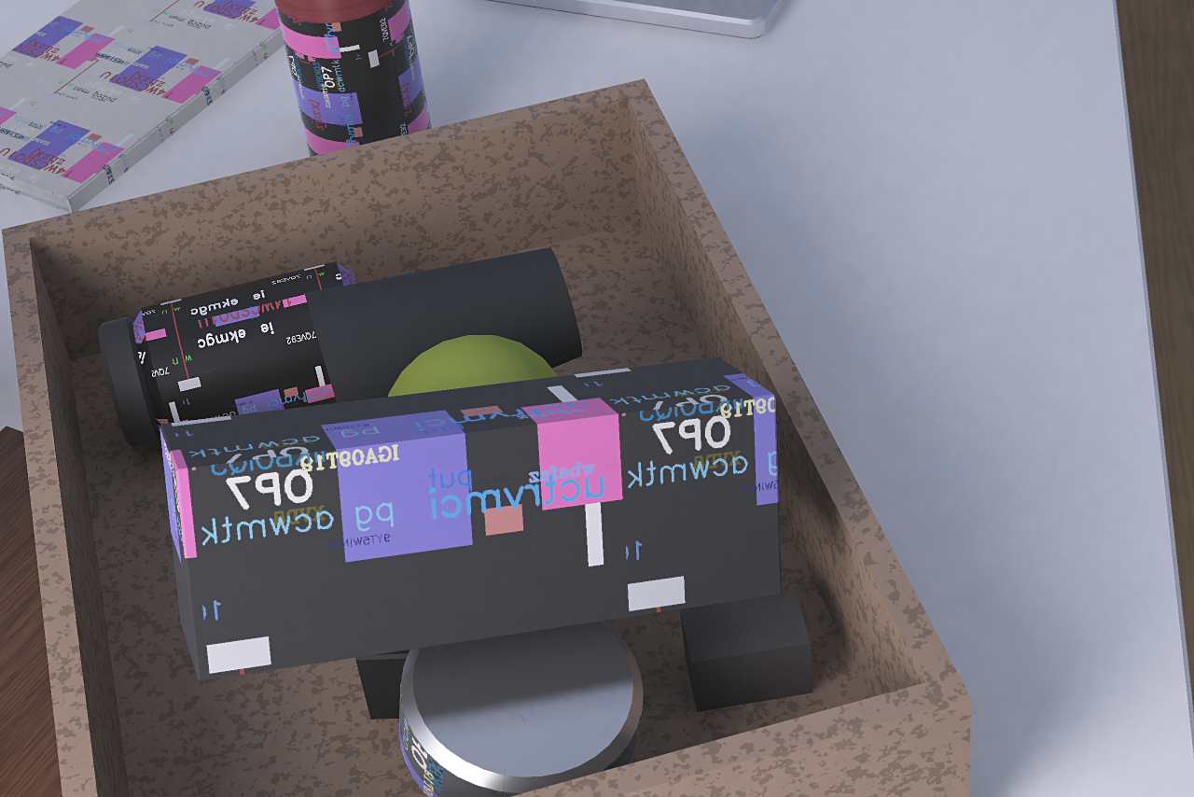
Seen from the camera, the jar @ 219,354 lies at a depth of 959 mm.
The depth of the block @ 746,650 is 835 mm.
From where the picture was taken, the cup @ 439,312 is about 898 mm away.
